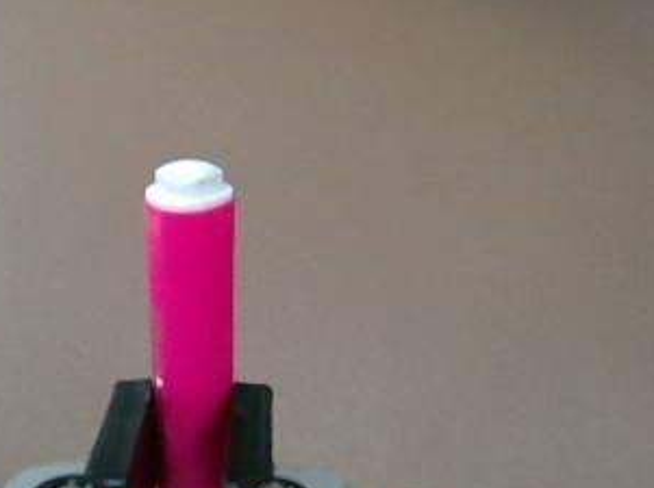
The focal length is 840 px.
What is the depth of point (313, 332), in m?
0.334
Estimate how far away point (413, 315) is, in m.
0.331
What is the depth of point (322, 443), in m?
0.302
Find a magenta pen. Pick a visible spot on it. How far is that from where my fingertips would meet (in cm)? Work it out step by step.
Where the fingertips would meet: pixel (197, 441), depth ≈ 16.4 cm
Magenta pen: pixel (187, 198), depth ≈ 13.6 cm
Ahead = object depth - fingertip depth = 13.6 - 16.4 = -2.8 cm
Right of the fingertips ≈ 0.0 cm
Down from the fingertips ≈ -5.0 cm
Straight-line distance = √(ahead² + right² + down²) = √((-2.8)² + 0.0² + (-5.0)²) = 5.7 cm
